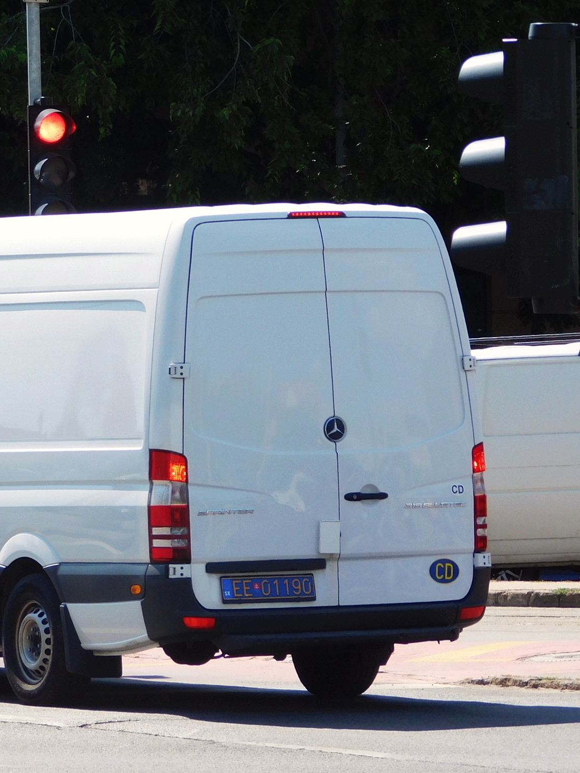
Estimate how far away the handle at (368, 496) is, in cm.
4060.3
